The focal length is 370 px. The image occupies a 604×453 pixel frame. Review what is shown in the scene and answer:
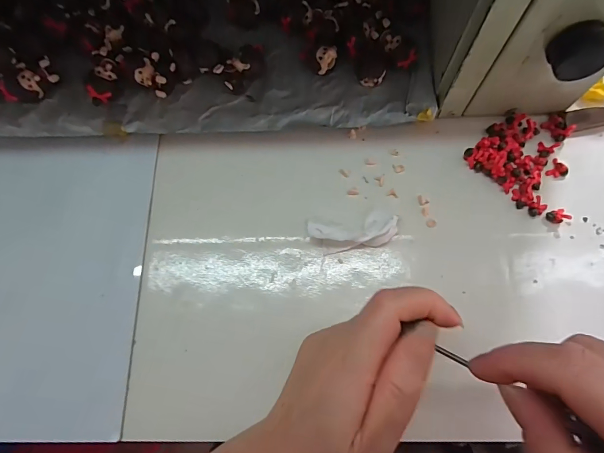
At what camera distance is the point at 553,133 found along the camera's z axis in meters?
0.289

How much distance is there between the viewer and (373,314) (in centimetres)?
18.3

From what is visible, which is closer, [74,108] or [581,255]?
[581,255]

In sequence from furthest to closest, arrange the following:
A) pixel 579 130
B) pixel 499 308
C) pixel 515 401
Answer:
pixel 579 130, pixel 499 308, pixel 515 401

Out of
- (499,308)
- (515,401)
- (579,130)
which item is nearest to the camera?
(515,401)

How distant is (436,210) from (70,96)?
30.1 centimetres

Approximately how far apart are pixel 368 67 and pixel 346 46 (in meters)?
0.024

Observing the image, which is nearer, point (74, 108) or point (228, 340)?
point (228, 340)

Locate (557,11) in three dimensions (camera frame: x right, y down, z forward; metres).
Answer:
(0.142, -0.119, 0.203)

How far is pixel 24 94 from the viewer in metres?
0.299

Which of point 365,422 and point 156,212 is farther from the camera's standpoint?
point 156,212

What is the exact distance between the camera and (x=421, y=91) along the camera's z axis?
0.288m

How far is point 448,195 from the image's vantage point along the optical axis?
281 mm

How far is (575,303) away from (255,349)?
8.88 inches

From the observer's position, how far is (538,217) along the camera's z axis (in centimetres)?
27.1

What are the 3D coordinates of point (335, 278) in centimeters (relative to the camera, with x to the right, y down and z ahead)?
(2.4, 3.8, 26.9)

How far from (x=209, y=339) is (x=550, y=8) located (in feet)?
0.953

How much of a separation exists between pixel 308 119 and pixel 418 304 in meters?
0.177

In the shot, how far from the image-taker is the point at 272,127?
11.70 inches

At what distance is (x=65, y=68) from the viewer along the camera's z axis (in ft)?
0.980

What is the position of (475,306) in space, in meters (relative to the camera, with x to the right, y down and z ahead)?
(0.122, 0.056, 0.259)

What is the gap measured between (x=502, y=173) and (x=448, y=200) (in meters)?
0.042

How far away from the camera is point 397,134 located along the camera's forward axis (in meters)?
0.301
